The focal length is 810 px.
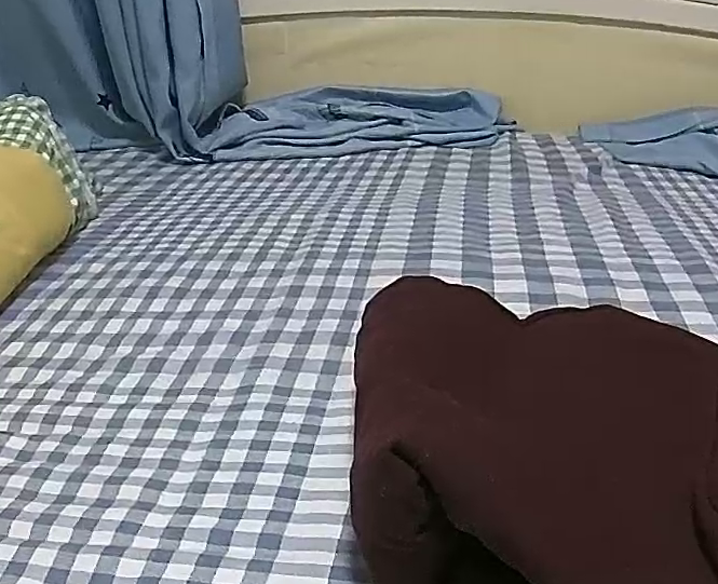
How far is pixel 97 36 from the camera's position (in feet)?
4.72

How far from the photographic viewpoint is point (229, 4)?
54.80 inches

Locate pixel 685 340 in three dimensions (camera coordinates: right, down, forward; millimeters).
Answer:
(234, 26, 545)

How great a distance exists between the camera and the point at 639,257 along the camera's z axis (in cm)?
88.7

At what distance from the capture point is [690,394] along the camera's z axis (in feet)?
1.60

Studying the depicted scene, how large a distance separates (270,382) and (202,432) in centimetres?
8.1

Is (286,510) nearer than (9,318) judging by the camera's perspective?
Yes

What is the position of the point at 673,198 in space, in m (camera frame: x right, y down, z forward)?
(0.458, -0.157, 1.123)

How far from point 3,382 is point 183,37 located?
2.742 ft

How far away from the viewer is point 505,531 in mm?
343

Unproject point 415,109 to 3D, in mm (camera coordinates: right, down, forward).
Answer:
(106, -351, 1500)

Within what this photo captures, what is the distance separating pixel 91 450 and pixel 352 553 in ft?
0.75

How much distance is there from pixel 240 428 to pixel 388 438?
0.25m

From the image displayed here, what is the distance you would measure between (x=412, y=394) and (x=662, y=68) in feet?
4.13

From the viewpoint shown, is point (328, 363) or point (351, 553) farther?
point (328, 363)

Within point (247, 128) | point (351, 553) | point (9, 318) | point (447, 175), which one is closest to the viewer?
point (351, 553)

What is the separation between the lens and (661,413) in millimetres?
476

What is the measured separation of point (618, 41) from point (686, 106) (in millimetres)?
181

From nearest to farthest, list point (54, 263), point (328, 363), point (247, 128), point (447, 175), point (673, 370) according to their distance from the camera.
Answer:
point (673, 370), point (328, 363), point (54, 263), point (447, 175), point (247, 128)

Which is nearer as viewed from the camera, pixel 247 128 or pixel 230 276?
pixel 230 276

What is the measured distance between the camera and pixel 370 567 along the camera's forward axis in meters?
0.38

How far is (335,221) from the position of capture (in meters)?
1.01

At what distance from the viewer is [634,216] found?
3.377ft
